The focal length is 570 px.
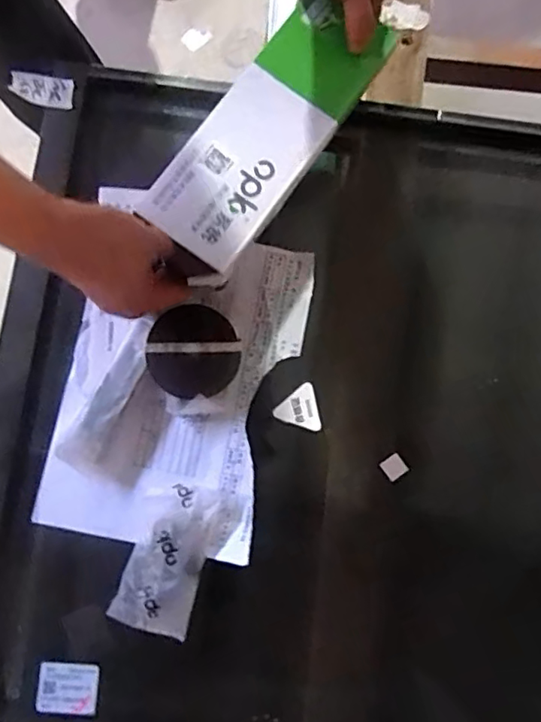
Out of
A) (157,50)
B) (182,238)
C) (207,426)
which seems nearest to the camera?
(182,238)

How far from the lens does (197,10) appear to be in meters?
1.053

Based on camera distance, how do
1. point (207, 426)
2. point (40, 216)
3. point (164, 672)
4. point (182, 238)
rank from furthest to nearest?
point (164, 672) > point (207, 426) > point (182, 238) > point (40, 216)

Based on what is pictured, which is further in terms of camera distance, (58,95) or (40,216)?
(58,95)

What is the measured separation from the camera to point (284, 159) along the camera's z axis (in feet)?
1.618

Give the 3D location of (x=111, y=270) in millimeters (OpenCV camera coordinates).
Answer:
(-116, -66, 418)

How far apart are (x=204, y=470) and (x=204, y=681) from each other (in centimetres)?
36.1

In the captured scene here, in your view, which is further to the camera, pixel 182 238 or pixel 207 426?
pixel 207 426

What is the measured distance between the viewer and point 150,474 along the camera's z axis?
525mm

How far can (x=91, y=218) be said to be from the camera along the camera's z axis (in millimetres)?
404

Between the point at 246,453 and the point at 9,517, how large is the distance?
22.3 centimetres

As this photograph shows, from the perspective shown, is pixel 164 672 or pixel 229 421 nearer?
pixel 229 421

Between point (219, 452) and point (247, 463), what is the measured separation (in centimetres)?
3.0

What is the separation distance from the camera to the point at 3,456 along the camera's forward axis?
1.713 feet

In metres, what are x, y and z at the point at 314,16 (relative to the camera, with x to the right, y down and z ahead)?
(0.040, -0.311, 0.518)

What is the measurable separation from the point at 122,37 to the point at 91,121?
0.595 m

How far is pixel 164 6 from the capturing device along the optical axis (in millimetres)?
1064

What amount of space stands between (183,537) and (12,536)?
0.160m

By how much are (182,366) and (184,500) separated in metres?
0.118

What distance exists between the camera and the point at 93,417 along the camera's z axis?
502mm

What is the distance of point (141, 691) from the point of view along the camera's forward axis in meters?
0.701

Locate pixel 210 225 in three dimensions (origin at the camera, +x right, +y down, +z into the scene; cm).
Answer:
(-5.0, -11.3, 47.8)

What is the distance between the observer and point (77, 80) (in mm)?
567
